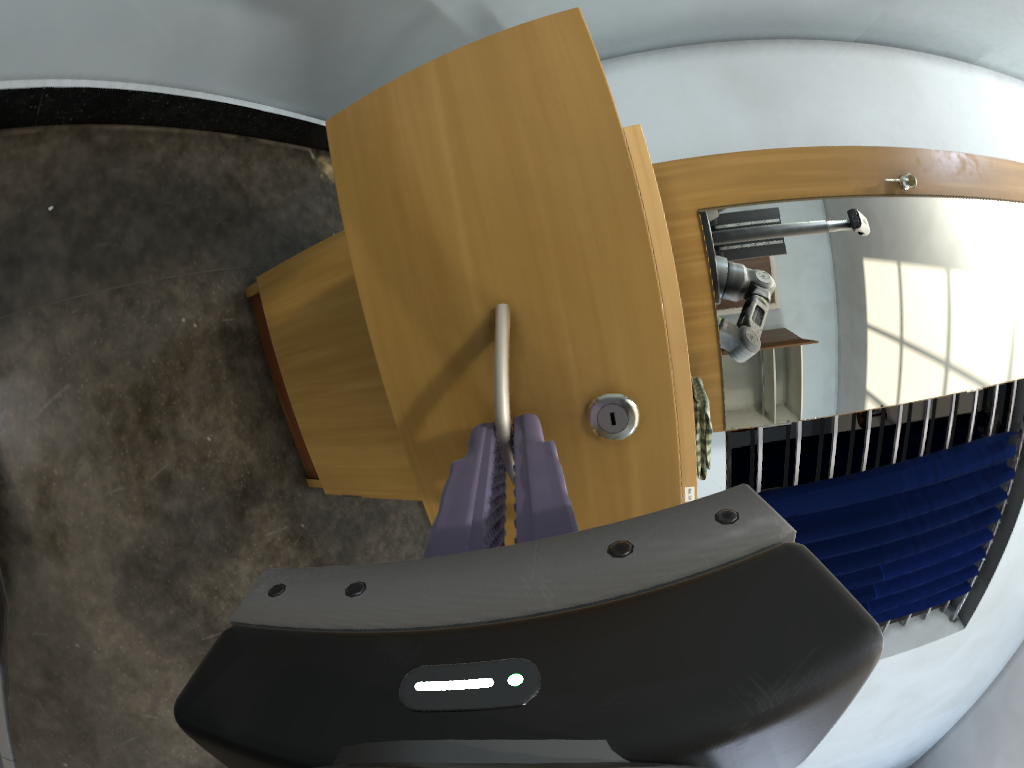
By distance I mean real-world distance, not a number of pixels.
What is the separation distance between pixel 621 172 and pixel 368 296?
0.480 feet

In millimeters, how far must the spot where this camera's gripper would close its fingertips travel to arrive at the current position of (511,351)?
43

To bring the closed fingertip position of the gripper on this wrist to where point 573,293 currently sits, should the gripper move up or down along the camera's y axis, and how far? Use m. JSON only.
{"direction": "up", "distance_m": 0.067}

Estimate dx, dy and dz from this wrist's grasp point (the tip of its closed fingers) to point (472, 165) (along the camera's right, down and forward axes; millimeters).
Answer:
(-18, -130, -17)

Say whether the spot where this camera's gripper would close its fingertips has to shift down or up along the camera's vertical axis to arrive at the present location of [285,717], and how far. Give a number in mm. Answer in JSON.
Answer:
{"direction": "down", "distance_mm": 20}

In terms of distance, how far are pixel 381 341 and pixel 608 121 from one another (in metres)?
0.16

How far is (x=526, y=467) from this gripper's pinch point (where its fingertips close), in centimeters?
5.8

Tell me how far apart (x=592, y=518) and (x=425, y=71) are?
255 millimetres

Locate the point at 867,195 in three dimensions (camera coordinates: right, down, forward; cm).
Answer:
(50.9, -27.0, 35.7)

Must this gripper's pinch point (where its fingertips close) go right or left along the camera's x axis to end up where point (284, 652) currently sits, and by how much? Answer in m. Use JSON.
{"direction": "left", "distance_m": 0.037}

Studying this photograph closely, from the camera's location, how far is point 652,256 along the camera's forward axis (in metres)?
0.15

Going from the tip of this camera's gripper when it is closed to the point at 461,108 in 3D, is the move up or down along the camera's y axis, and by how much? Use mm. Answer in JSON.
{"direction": "up", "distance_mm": 161}

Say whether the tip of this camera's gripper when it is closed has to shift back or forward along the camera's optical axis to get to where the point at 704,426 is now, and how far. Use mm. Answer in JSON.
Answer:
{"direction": "forward", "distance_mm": 210}

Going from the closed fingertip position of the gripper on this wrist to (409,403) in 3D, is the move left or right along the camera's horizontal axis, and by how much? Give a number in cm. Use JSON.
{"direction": "left", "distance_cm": 5.7}

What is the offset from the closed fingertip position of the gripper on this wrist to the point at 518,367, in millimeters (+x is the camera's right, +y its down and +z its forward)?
(4, -35, 8)

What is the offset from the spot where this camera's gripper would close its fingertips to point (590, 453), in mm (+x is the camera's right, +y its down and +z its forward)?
(40, 7, 9)

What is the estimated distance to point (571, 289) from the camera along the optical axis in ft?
0.56

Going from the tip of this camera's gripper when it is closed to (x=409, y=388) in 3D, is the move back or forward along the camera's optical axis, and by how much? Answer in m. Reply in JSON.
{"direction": "forward", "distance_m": 0.034}

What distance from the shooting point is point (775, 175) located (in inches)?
16.08

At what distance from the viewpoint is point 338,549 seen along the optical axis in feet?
2.39
